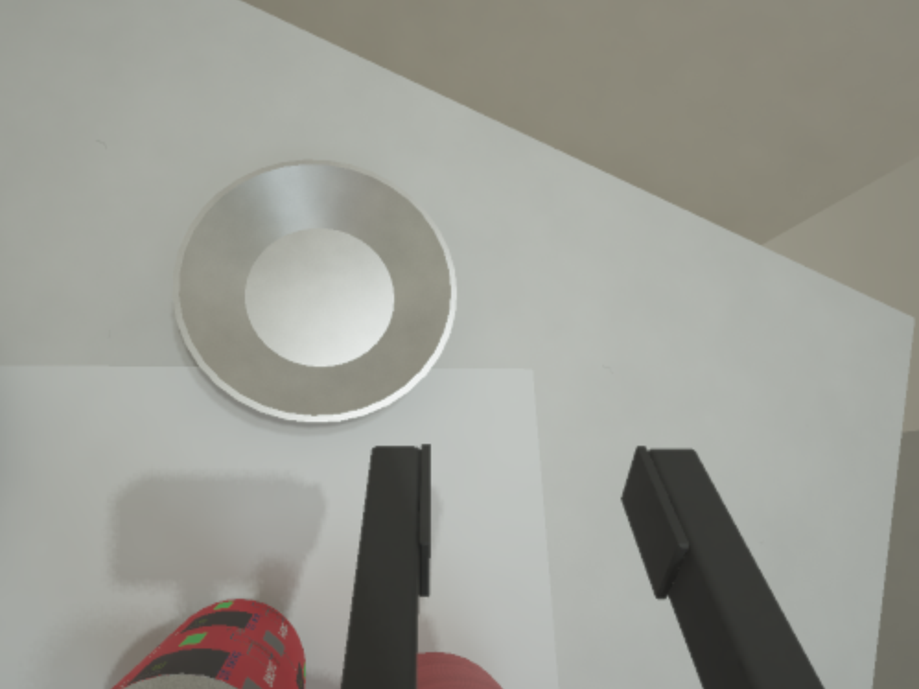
Prompt: Measure the sideways offset of the plate located at (314, 290) from the jaws.
Response: The left/right gap between the gripper fingers and the plate located at (314, 290) measures 8.6 cm left.

Prompt: Is the spot at pixel (164, 489) on the gripper's right or left side?
Response: From the hand's current position, the spot at pixel (164, 489) is to the left.

Prompt: Which way is the spot at pixel (827, 594) from the fingertips, left or right, and how far?
Response: Centering the tool tip on the spot at pixel (827, 594) calls for a sideways translation of 20.7 cm right.

Prompt: What's the forward offset of the plate located at (314, 290) from the fingertips along the tool axis?
Response: Moving straight along its axis, the tool tip reaches the level of the plate located at (314, 290) after 18.2 cm.

